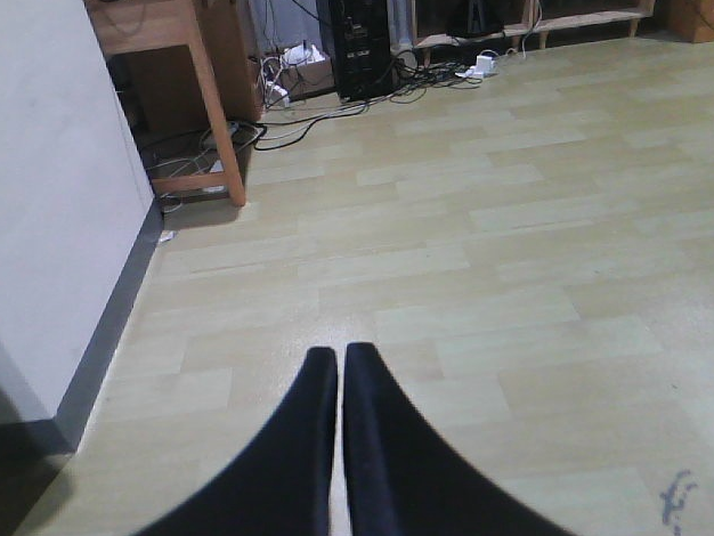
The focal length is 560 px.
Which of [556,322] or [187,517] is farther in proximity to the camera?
[556,322]

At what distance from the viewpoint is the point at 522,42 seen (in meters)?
2.843

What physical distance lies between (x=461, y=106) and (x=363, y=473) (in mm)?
2478

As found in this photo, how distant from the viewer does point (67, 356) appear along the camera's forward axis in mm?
1205

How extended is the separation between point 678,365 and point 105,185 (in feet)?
4.664

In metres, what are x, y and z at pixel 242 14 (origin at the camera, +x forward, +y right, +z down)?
(2.403, -0.498, -1.103)

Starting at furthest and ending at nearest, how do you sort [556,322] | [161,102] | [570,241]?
1. [161,102]
2. [570,241]
3. [556,322]

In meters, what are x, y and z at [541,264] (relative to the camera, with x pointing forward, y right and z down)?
(1.517, 0.488, -0.011)

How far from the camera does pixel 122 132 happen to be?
64.08 inches

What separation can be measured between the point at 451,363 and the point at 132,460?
0.699 m

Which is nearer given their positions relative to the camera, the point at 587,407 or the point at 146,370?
the point at 587,407

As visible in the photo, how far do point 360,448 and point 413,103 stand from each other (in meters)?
2.552

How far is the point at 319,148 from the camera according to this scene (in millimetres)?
2240

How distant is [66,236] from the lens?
1.255 m

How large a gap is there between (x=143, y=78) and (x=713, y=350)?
2.268 metres

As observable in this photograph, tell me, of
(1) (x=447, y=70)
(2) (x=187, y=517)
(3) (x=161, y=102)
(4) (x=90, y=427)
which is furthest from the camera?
(1) (x=447, y=70)

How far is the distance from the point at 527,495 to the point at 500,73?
2.151 meters

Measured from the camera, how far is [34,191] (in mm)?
1148

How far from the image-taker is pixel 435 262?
157.2 centimetres

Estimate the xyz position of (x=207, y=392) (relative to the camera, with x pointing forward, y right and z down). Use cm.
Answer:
(128.2, -33.9, 28.2)

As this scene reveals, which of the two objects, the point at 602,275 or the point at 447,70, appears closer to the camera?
the point at 602,275

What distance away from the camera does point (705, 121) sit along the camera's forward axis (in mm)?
2050

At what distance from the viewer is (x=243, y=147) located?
7.653ft
